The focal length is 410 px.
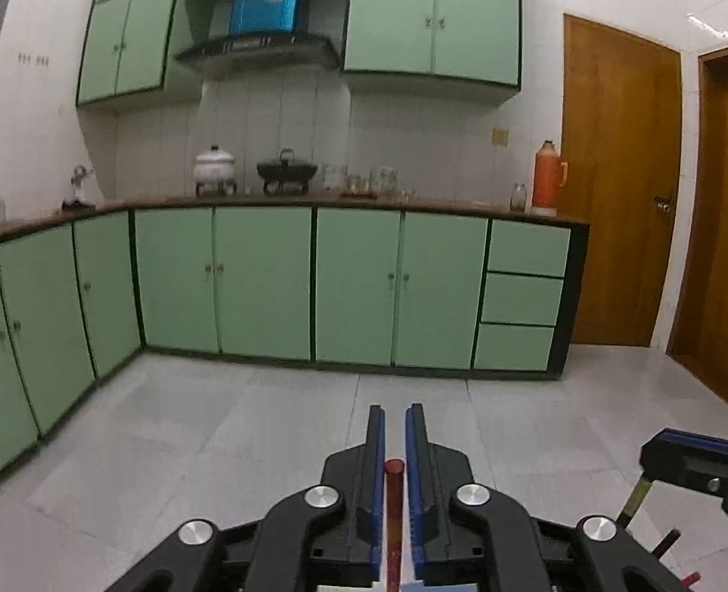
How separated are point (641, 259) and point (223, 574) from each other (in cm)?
271.6

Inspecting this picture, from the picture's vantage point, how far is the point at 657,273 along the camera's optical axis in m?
2.127

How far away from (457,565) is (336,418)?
1.513m

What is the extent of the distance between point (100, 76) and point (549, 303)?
2.585m

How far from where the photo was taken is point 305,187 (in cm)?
191.9

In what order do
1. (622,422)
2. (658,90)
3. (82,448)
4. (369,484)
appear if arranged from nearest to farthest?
(369,484), (82,448), (622,422), (658,90)

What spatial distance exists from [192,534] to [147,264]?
202.6 cm

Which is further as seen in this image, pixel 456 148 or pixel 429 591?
pixel 456 148

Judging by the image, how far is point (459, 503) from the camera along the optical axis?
73 mm

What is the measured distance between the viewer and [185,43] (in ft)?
5.710

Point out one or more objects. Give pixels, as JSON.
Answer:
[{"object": "red chopstick", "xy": [392, 564]}]

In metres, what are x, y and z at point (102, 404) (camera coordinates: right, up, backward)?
(-1.118, -0.444, -1.427)

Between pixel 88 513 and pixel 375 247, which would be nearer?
pixel 88 513

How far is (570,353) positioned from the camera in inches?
84.41

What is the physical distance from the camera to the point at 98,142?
1985 millimetres

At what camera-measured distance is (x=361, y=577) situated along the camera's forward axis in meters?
0.065

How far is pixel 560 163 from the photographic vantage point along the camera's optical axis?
64.65 inches

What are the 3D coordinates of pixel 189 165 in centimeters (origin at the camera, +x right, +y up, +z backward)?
(-103.7, 77.3, -217.2)
